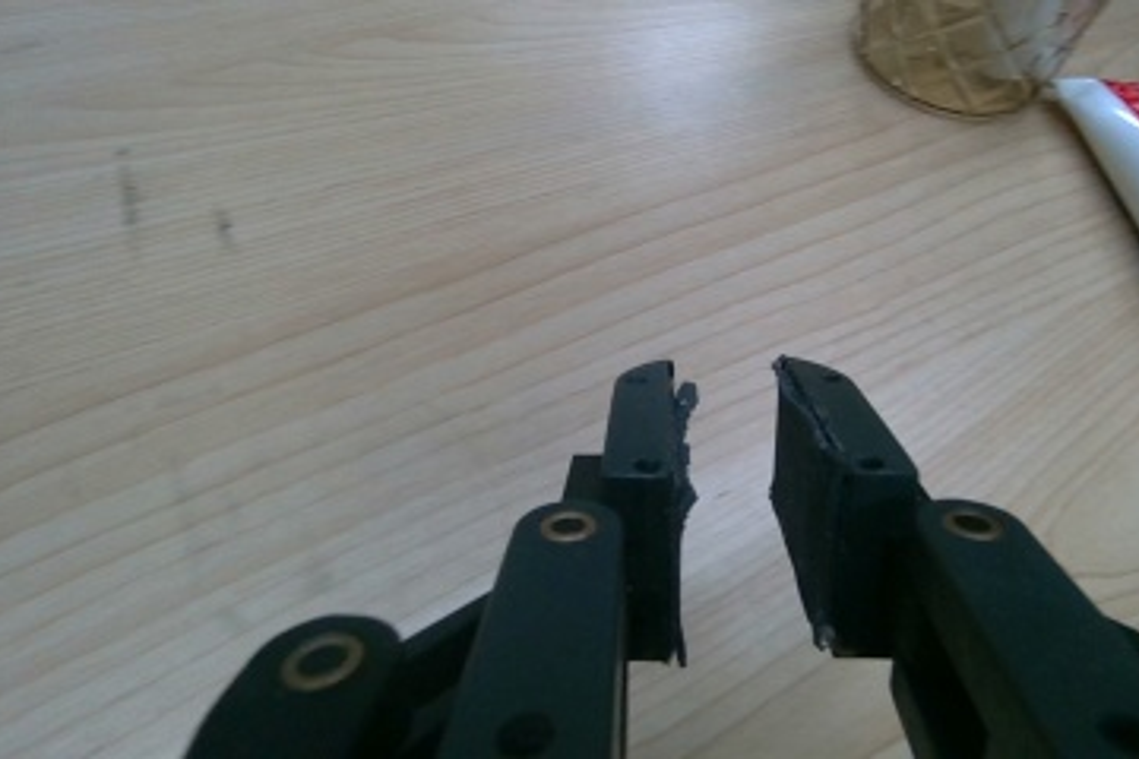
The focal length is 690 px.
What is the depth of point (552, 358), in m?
0.169
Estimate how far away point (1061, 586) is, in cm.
6.1
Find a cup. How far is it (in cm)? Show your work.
Location: (963, 55)
Endpoints: (862, 58), (1064, 58)
Span in the image = 1064 - 862 = 202 px
Actual span: about 6.4 cm
Distance from the camera = focal length * actual span / span in the image = 690 * 6.4 / 202 = 21.9 cm
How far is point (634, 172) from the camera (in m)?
0.204
